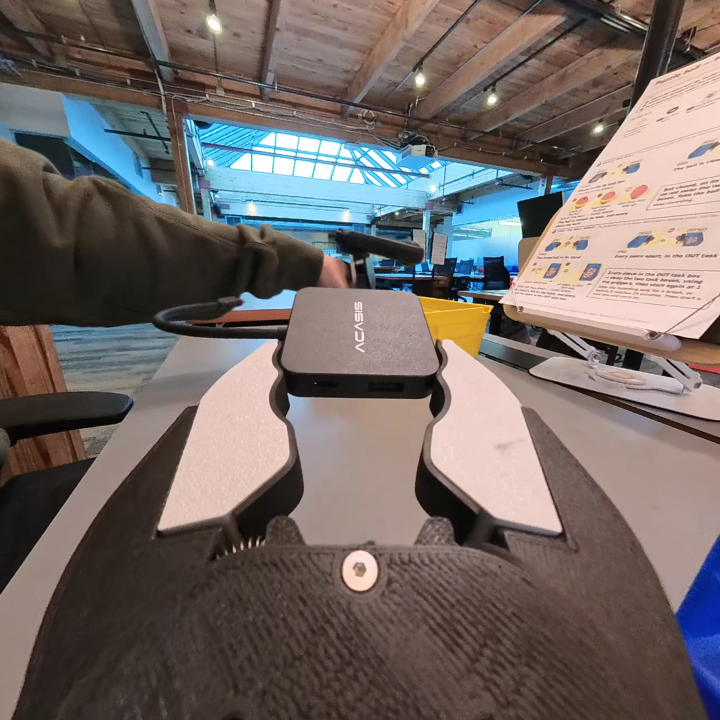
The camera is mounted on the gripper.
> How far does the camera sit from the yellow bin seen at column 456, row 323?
51.9 centimeters
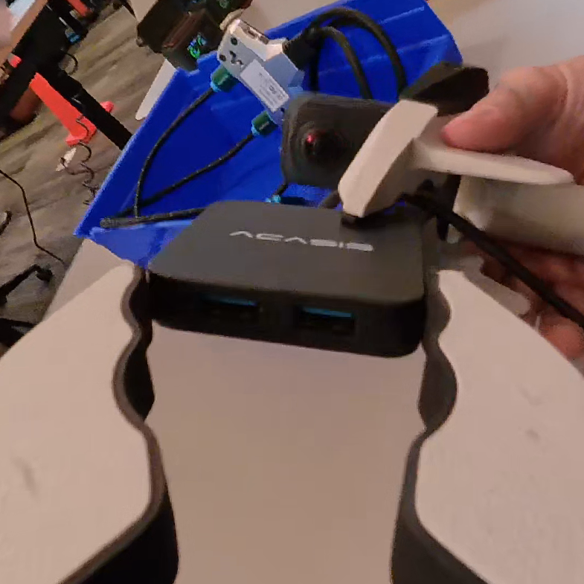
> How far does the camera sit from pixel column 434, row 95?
20.5 centimeters
